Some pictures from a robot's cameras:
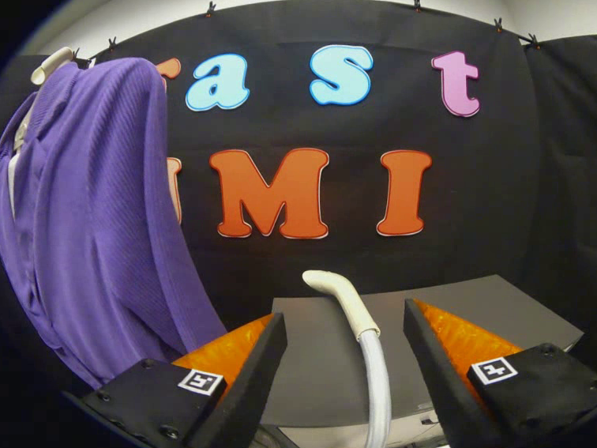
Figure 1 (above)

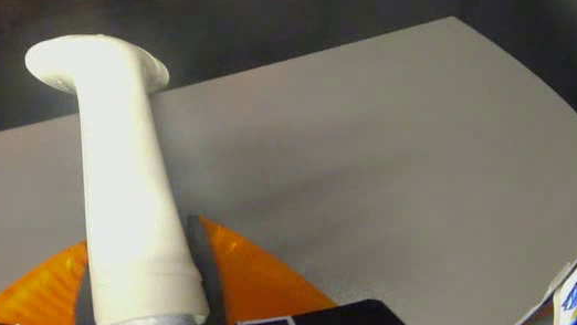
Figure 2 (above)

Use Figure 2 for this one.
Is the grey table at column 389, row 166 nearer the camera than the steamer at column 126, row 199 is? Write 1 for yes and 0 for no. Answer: 0
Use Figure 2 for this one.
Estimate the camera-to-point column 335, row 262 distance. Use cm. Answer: around 21.0 cm
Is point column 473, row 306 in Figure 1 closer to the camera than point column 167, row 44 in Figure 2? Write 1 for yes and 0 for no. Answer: 1
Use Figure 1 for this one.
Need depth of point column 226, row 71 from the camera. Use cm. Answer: around 72.2 cm
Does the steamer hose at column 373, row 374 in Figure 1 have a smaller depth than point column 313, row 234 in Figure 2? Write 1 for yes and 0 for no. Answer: 0
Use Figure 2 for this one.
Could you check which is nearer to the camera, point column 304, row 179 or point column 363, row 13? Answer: point column 304, row 179
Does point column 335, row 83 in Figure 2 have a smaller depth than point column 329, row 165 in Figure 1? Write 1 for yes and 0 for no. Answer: 1
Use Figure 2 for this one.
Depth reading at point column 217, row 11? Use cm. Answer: around 59.2 cm
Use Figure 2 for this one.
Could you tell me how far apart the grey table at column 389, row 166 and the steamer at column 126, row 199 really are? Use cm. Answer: around 19.3 cm
